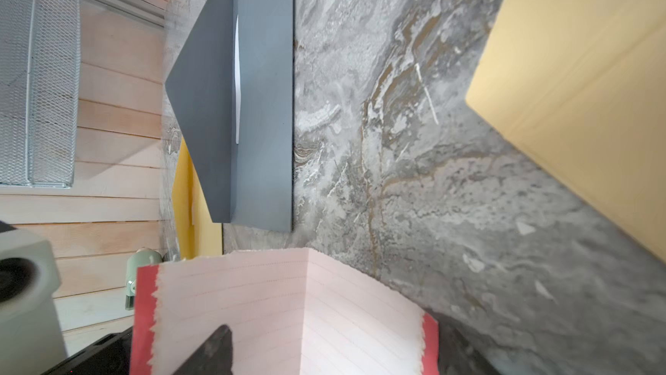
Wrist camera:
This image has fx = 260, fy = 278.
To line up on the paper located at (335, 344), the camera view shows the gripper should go down.
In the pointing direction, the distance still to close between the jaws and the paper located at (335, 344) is 14 millimeters.
